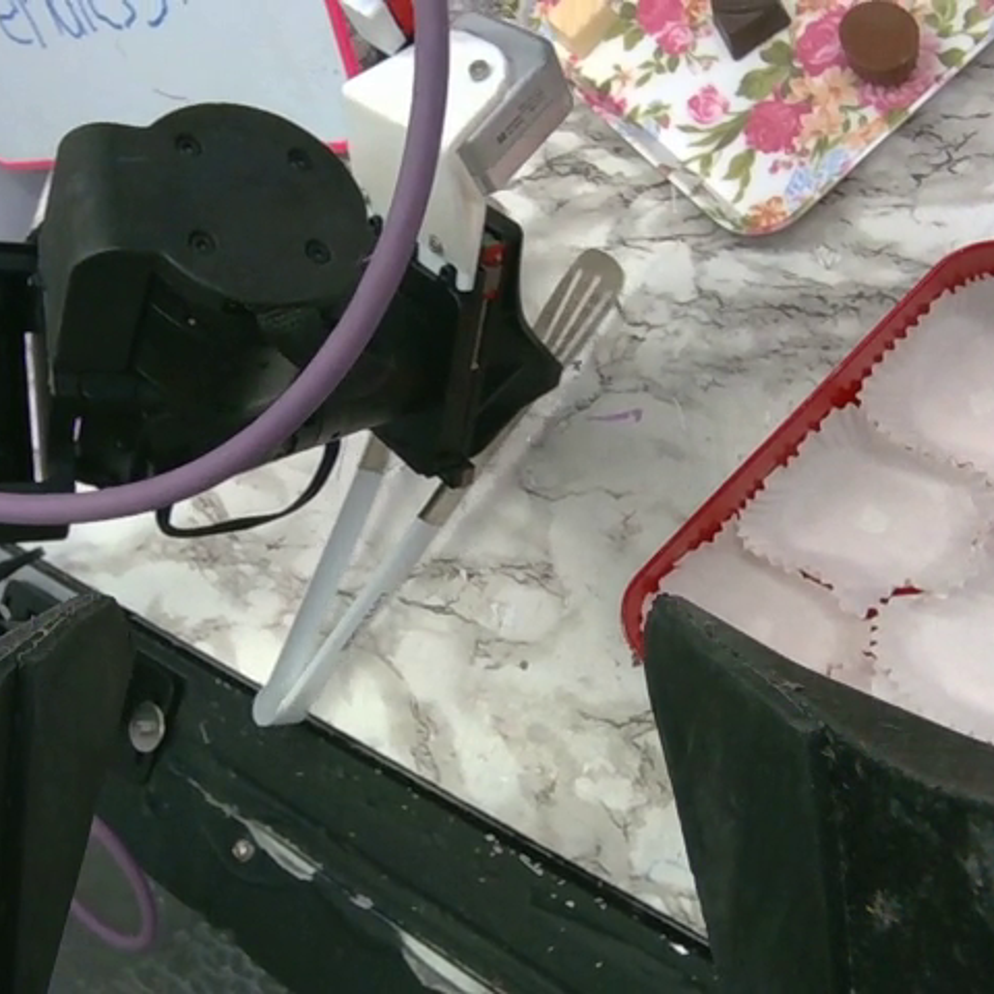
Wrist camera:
From where this photo was taken, how far away is the red box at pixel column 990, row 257?
[A] 29 centimeters
[B] 44 centimeters
A
How much farther forward along the gripper's pointing direction is the floral tray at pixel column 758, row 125 than the fingertips?
[A] 29 centimeters
[B] 18 centimeters
A
Does the red box lie left or right of the jaws?
[A] right
[B] left
A
How much left-right adjustment before the fingers are lined up with the floral tray?
[A] 16 centimeters right
[B] 16 centimeters left
A
